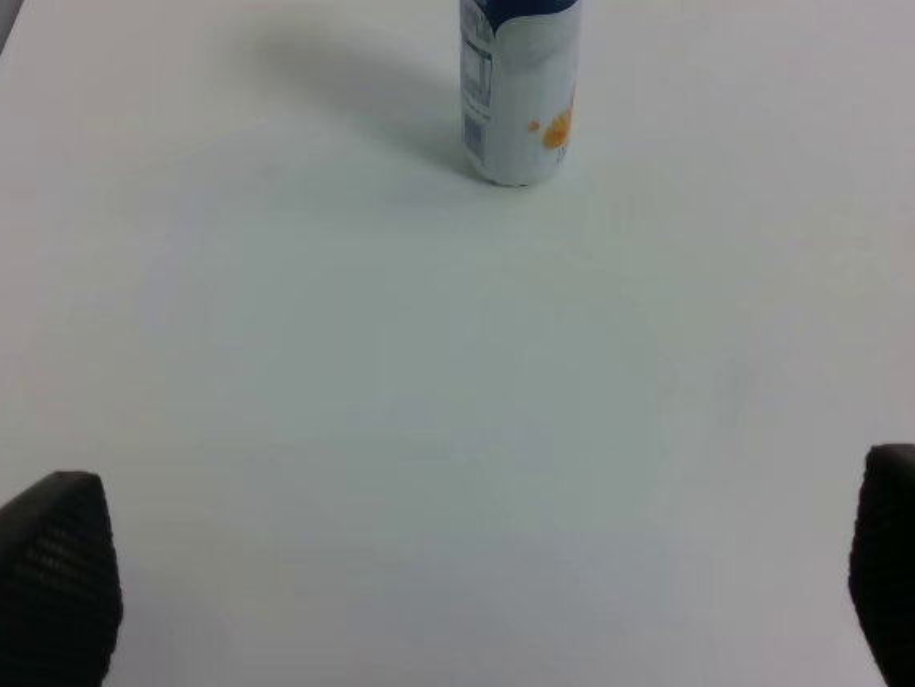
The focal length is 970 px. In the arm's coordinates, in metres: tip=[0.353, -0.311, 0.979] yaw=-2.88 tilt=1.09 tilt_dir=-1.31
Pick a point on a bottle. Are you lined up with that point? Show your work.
Bottle: pixel (519, 59)
Going straight down, the gripper lands: below the image
Error right in the image ≈ 0.022 m
Error up in the image ≈ 0.234 m
Image right, in the arm's axes = (cos(yaw), sin(yaw)) = (cos(-2.88), sin(-2.88)) = (-0.966, -0.259)
Image up, in the arm's axes = (-sin(yaw), cos(yaw)) = (0.259, -0.966)
Move = error right · image right + error up · image up = 0.022 · (-0.966, -0.259) + 0.234 · (0.259, -0.966) = (0.039, -0.232) m
New position = tip + move = (0.353, -0.311) + (0.039, -0.232) = (0.392, -0.543) m
Distance to move = √(0.039² + (-0.232)²) = 0.235 m
Lined up (within 0.02 m)? 0.235 ≥ 0.02, so no
